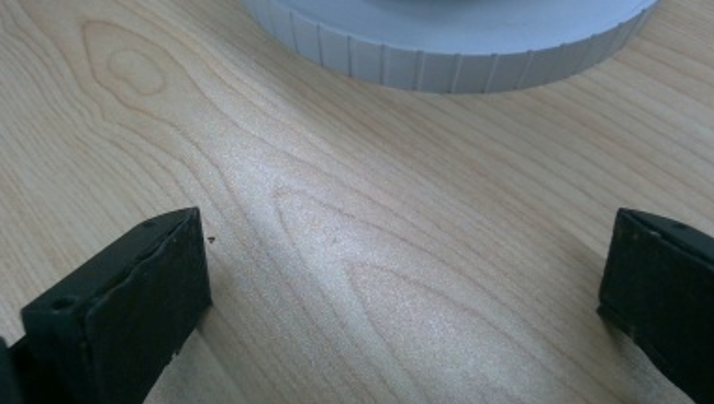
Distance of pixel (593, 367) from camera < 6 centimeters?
Nope.
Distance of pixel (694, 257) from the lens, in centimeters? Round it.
6 centimeters.
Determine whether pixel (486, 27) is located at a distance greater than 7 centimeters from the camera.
Yep.
